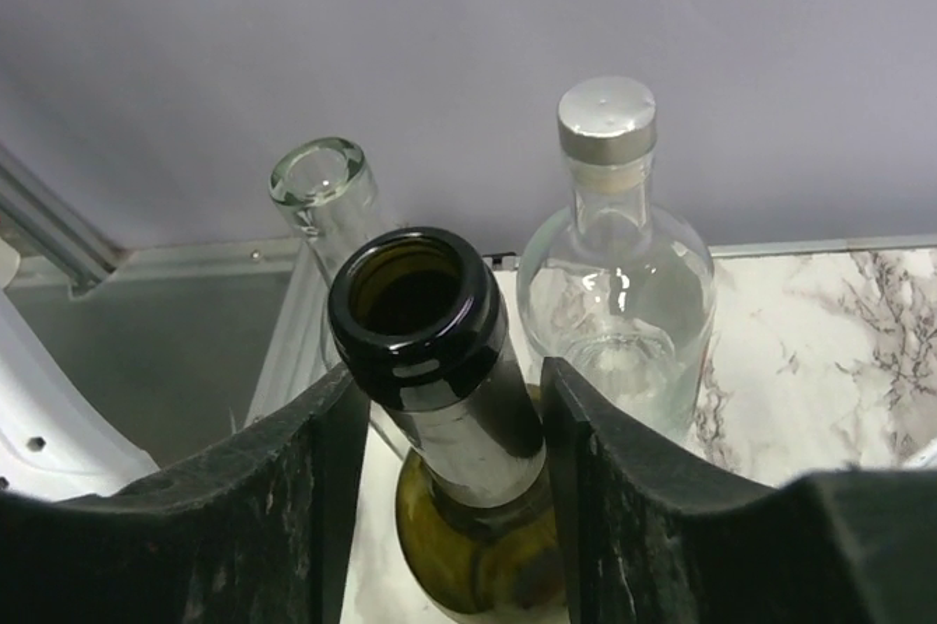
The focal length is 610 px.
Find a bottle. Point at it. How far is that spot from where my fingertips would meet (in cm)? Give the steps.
Where the fingertips would meet: at (458, 369), depth ≈ 14.9 cm
Bottle: at (614, 270), depth ≈ 25.7 cm
Forward = object depth - fingertip depth = 25.7 - 14.9 = 10.8 cm
Right of the fingertips ≈ 6.2 cm
Down from the fingertips ≈ -2.8 cm
Distance = √(forward² + right² + down²) = √(10.8² + 6.2² + (-2.8)²) = 12.8 cm
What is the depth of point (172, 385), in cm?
46.8
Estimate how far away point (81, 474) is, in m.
0.237
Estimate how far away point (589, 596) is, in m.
0.088
